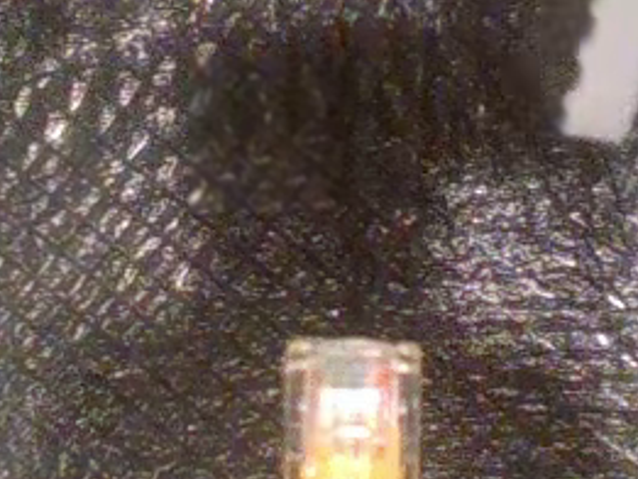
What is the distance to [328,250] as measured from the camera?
351 mm

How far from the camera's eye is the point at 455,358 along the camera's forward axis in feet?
1.139

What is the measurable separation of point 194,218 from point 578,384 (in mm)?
98

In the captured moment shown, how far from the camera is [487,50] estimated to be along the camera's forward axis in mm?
352

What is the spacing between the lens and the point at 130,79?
35.8cm

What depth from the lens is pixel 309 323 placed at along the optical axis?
35.0 cm

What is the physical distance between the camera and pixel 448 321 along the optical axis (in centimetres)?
34.8

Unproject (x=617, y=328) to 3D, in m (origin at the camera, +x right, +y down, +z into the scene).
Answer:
(0.070, 0.021, 0.345)

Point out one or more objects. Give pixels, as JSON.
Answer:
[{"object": "small clear plug", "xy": [350, 404]}]

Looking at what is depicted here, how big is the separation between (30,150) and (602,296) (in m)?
0.139

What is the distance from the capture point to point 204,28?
35.8cm

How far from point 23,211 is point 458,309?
106mm

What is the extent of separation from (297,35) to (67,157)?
0.062m

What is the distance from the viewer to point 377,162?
352 millimetres

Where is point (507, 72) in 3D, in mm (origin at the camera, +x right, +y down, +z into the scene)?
(44, -39, 351)
